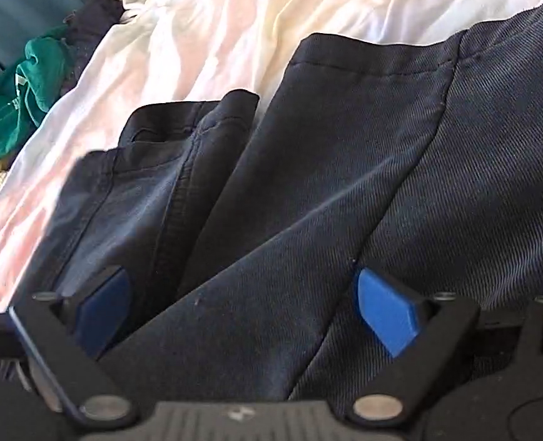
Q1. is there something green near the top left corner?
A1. yes, some green fabric

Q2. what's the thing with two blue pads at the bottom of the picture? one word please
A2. gripper

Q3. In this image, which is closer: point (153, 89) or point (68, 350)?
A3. point (68, 350)

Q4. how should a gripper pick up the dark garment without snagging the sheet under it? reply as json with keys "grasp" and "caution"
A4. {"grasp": "pinch a raised fold or hemmed edge of the dark fabric and lift slowly", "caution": "don't press down hard, or the pale cloth underneath may get pinched too"}

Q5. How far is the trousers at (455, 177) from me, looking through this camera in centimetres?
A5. 16.5

